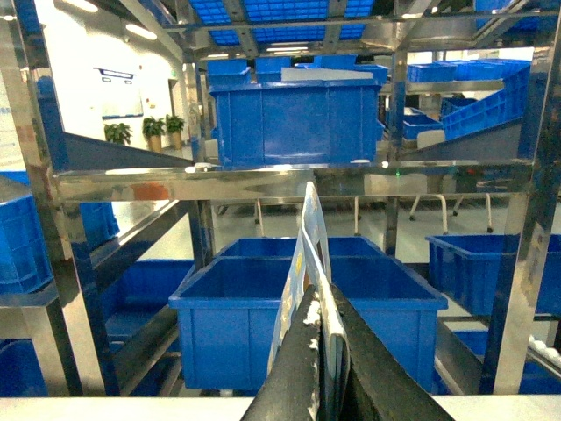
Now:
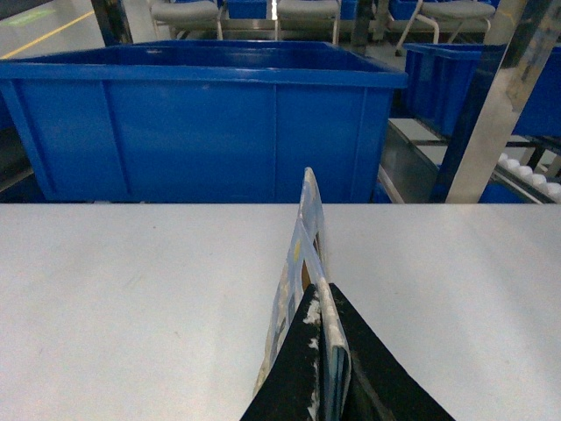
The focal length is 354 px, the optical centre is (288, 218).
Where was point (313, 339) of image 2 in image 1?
on the gripper
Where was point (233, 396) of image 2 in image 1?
out of view
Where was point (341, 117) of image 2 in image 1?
[405, 328]
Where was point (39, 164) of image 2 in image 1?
[191, 361]
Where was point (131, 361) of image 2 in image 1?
out of view
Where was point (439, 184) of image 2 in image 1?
[484, 378]
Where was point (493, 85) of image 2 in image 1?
[508, 318]
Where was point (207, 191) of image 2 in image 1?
hidden
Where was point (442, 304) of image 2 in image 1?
out of view
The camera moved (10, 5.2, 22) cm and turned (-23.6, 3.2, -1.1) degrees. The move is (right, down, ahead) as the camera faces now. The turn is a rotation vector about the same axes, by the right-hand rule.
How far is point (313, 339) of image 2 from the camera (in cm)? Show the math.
Match in image 1: it moves with the camera, so can't triangulate
Estimated depth ~ 7.5 cm
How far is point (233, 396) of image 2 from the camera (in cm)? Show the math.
Match in image 1: out of view, so can't triangulate
Estimated depth ~ 23.3 cm
